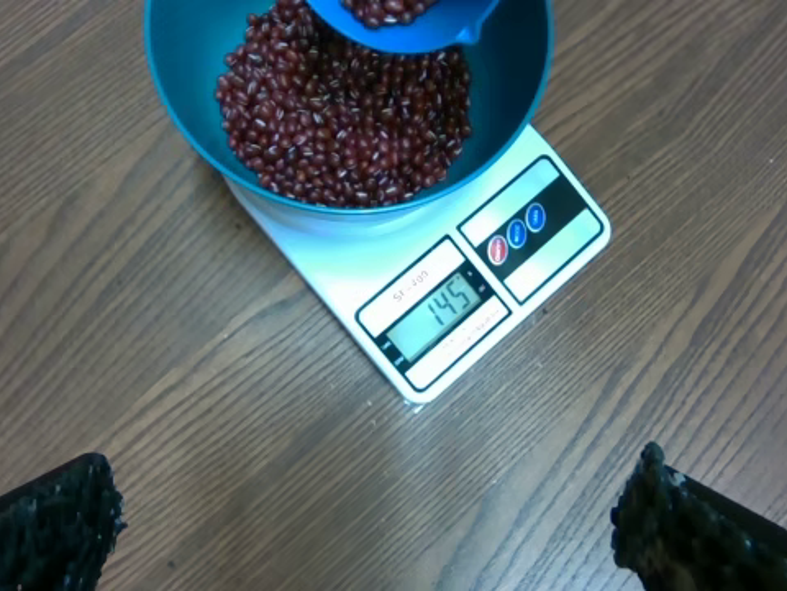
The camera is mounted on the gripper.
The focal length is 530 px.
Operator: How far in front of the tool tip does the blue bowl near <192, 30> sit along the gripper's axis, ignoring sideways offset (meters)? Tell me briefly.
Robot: 0.199 m forward.
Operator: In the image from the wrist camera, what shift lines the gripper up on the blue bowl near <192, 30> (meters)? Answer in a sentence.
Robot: That's 0.085 m to the left and 0.075 m up.
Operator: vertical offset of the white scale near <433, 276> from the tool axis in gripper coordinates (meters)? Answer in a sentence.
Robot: For the arm to point straight at the white scale near <433, 276>, its up/down shift in the tool frame is 0.044 m down.
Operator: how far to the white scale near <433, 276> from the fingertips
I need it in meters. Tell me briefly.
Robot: Looks like 0.198 m.
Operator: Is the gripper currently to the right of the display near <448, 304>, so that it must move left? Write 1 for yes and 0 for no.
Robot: 0
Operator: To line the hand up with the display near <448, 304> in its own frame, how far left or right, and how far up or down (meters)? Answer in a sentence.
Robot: To line the gripper up with the display near <448, 304> in its own frame, it should move 0.037 m to the right and 0.057 m down.
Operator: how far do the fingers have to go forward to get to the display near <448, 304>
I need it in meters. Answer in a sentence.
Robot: The display near <448, 304> is 0.184 m ahead.
